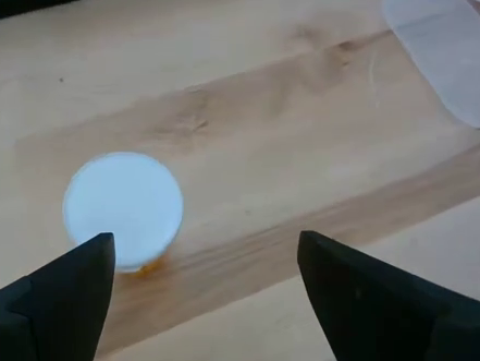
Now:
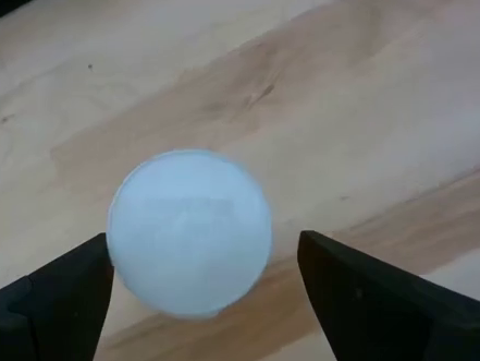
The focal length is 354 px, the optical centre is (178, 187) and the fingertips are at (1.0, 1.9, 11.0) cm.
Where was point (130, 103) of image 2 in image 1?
[90, 115]
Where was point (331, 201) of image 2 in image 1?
[237, 212]
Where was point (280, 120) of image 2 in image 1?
[209, 148]
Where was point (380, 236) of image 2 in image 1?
[267, 244]
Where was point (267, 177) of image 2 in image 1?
[192, 189]
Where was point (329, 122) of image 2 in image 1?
[244, 155]
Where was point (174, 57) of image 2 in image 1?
[133, 86]
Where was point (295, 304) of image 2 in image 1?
[204, 288]
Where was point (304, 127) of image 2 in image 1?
[226, 156]
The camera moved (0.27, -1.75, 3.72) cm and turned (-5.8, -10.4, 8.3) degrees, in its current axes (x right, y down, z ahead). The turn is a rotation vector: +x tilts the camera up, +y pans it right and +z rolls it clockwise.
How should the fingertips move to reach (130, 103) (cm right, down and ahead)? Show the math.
Match in image 1: (90, 115)
Lens distortion: small, but the parallax is too slight for a reliable depth
Depth by eye ≈ 17.4 cm
Right of the camera = (x - centre x) · depth / focal length = (130 - 178) · 17.4 / 354 = -2.4 cm
Down from the camera = (y - centre y) · depth / focal length = (103 - 187) · 17.4 / 354 = -4.1 cm
From the fingertips = (right, down, depth) - fingertips = (-2.4, -4.1, 17.4) - (1.0, 1.9, 11.0) = (-3.4, -6.0, 6.4) cm
If I closed now, would that point be between the fingertips? no
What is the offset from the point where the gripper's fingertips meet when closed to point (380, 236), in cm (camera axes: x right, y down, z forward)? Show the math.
Match in image 1: (267, 244)
Lens distortion: small
Corrected for the turn = (267, 244) rotated by (5.8, 10.4, -8.3) degrees = (343, 191)
Shift in y = 191 - 236 = -45 px
Pixels from centre = 191 - 187 = 4 px
Depth = (focal length · move down - pixels from centre · move ahead) / shift = (354 · (-1.75) - 4 · 3.72) / (-45) = (-619.5 - 14.88) / (-45) = -634.38 / (-45) = 14.1 cm
Right of the camera = (x - centre x) · depth / focal length = (380 - 178) · 14.1 / 354 = 8.0 cm
Down from the camera = (y - centre y) · depth / focal length = (236 - 187) · 14.1 / 354 = 2.0 cm
From the fingertips = (right, down, depth) - fingertips = (8.0, 2.0, 14.1) - (1.0, 1.9, 11.0) = (7.0, 0.1, 3.1) cm
If I closed now, would that point be between the fingertips? no
